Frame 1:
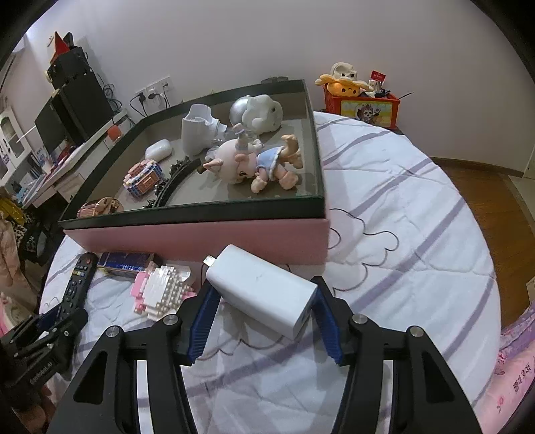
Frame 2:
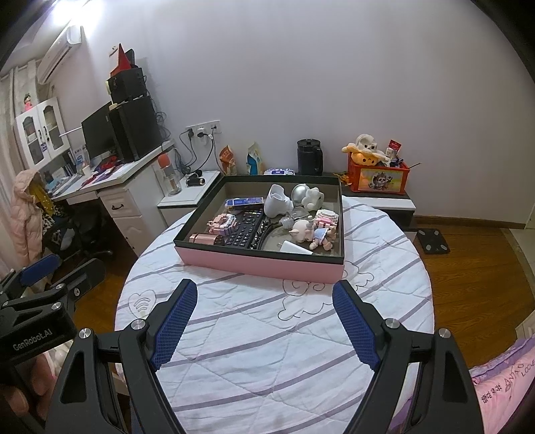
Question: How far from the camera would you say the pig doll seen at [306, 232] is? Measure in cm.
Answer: Close to 33.8 cm.

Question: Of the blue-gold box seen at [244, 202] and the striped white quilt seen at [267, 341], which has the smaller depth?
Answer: Looks like the striped white quilt.

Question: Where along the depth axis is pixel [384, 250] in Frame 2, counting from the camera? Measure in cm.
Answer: Pixel [384, 250] in Frame 2 sits about 31.8 cm away.

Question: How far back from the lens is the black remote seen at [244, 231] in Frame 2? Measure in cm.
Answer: Close to 38.7 cm.

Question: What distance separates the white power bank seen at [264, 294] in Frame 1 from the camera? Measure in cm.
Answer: Roughly 8.9 cm from the viewpoint.

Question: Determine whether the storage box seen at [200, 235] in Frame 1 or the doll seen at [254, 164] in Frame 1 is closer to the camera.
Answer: It's the storage box.

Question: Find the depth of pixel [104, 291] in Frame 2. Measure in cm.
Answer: 122.2 cm from the camera.

